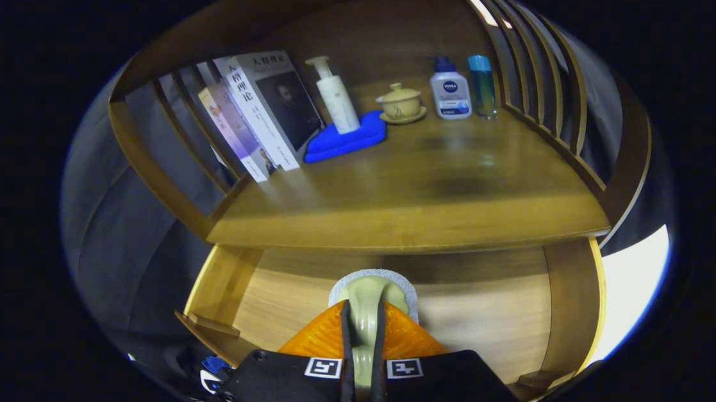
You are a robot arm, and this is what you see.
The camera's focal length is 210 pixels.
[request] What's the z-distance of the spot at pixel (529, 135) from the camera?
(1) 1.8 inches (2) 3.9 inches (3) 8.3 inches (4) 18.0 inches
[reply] 3
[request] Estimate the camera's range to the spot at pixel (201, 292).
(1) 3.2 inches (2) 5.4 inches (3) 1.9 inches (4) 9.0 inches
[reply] 4
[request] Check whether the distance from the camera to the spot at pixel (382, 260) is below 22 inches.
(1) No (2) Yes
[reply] 2
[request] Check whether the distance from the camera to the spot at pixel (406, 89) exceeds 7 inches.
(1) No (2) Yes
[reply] 2
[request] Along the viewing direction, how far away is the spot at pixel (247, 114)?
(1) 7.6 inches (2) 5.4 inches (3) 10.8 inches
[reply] 3
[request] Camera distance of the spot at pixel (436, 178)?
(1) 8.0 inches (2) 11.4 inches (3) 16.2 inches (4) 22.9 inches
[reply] 1
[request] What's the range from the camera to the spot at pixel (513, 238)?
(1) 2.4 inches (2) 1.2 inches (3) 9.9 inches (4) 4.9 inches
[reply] 4
